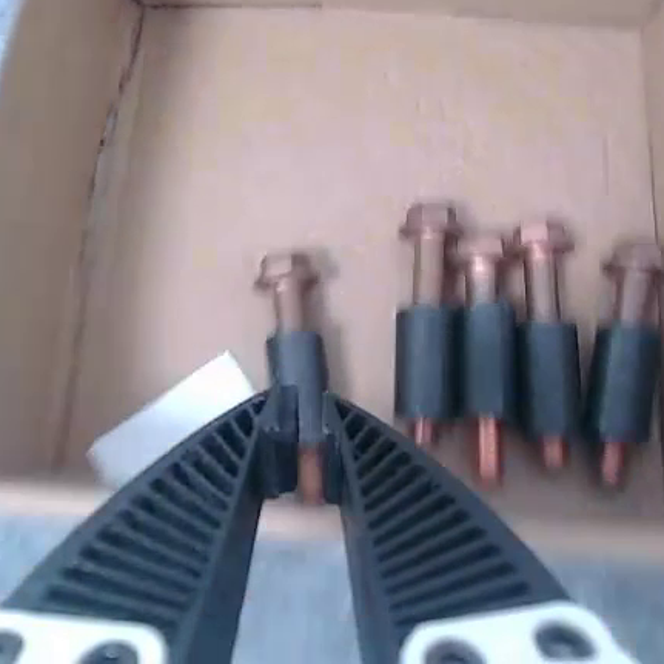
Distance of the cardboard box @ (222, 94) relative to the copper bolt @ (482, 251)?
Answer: Around 10.7 centimeters.
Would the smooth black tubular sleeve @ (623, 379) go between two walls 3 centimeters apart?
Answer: Yes.
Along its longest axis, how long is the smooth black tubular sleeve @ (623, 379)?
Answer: Around 3.4 centimeters.
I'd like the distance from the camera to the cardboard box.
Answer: Around 24.4 centimeters.
